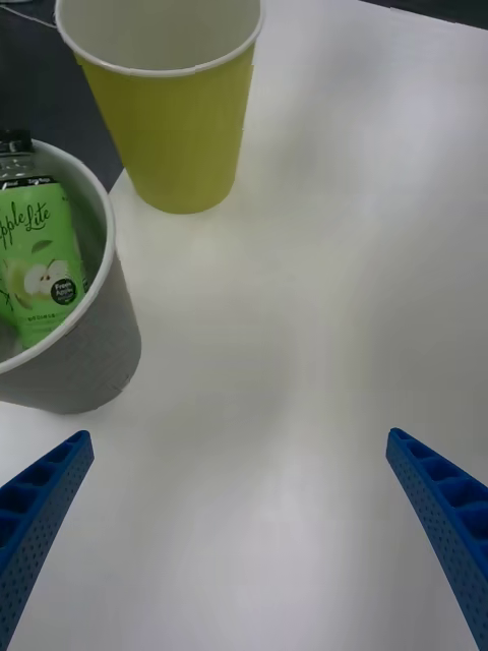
**Measured from the camera, is the spot at pixel (351, 60) farther than the spot at pixel (124, 496)? True or false?**
true

**the depth at the spot at pixel (233, 173)? (Unit: metres) Round it. Tell me briefly.**
It's roughly 0.57 meters from the lens.

**At what distance from the camera does the spot at pixel (381, 52) appear? (Unit: metres) Round it. Tell me briefly.**
It's 0.74 meters away.

**Is the spot at pixel (170, 105) out past 0.3 meters from the camera? True or false?**
true

**Find the depth of the spot at pixel (450, 249). (Unit: metres) Round it. Tell me briefly.**
Its depth is about 0.57 meters.

**What's the depth of the spot at pixel (352, 125) in this frame? (Unit: metres) Round it. Tell me briefly.**
Approximately 0.66 meters.

**How much distance lies between the spot at pixel (233, 173) and the spot at pixel (450, 249), point to point? (Unit: metres) Round it. Tell me briefly.**
My estimate is 0.33 meters.

**how far between the spot at pixel (381, 52) and the spot at pixel (170, 105)
(Unit: metres) Round it. Tell me briefly.**
Around 0.56 meters.

